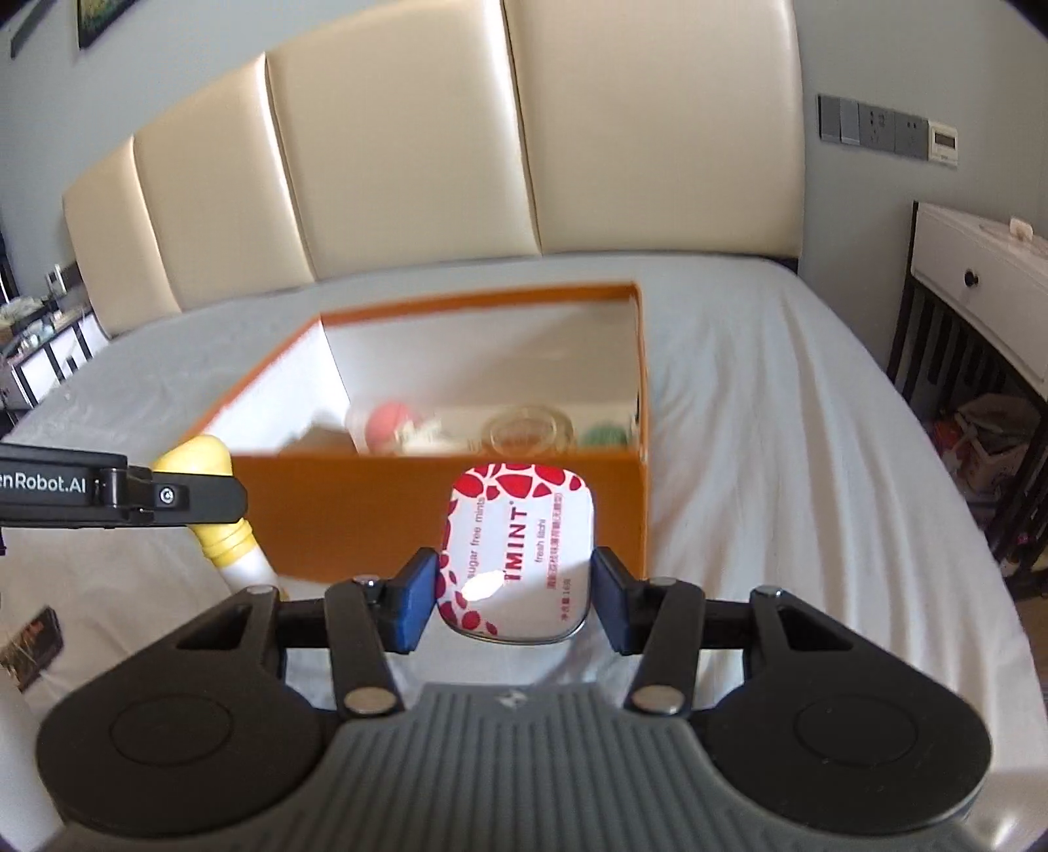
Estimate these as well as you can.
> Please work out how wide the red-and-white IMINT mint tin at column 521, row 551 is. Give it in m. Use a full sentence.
For the red-and-white IMINT mint tin at column 521, row 551, the width is 0.041 metres.
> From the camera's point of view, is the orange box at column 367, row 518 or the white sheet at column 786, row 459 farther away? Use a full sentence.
Of the white sheet at column 786, row 459 and the orange box at column 367, row 518, the more distant from the viewpoint is the white sheet.
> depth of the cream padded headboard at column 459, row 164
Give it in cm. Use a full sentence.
The cream padded headboard at column 459, row 164 has a depth from the camera of 71.6 centimetres.
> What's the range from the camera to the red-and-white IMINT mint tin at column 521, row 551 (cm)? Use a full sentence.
Along the camera's viewing axis, the red-and-white IMINT mint tin at column 521, row 551 is 13.1 centimetres out.
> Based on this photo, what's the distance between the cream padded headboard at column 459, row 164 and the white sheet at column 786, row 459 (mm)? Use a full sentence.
The white sheet at column 786, row 459 lies at a distance from the cream padded headboard at column 459, row 164 of about 681 millimetres.
